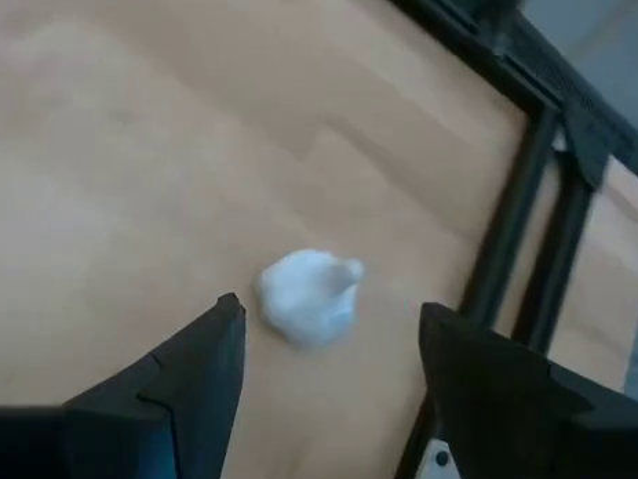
For the fingers to line up with the black rail at (x=511, y=225), the hand should shift 16 centimeters to the right.
The forward offset of the black rail at (x=511, y=225) from the gripper's fingertips along the gripper's pointing direction is 23 centimeters.
